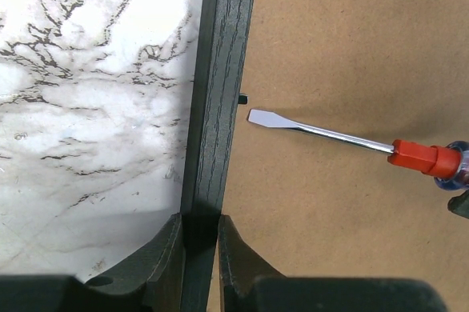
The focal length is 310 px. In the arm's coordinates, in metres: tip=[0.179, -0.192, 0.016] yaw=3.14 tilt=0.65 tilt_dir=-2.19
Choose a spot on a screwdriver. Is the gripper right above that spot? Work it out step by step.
Screwdriver: at (446, 164)
Going straight down, the gripper lands at: (201, 221)
Error right in the image ≈ 0.083 m
Error up in the image ≈ 0.033 m
Image right, in the arm's axes = (cos(yaw), sin(yaw)) = (cos(3.14), sin(3.14)) = (-1.000, 0.002)
Image up, in the arm's axes = (-sin(yaw), cos(yaw)) = (-0.002, -1.000)
Move = error right × image right + error up × image up = 0.083 × (-1.000, 0.002) + 0.033 × (-0.002, -1.000) = (-0.083, -0.033) m
Goal = tip + move = (0.179, -0.192) + (-0.083, -0.033) = (0.096, -0.225) m
Length of the move = √((-0.083)² + (-0.033)²) = 0.089 m
Lined up (within 0.02 m)? 0.089 ≥ 0.02, so no
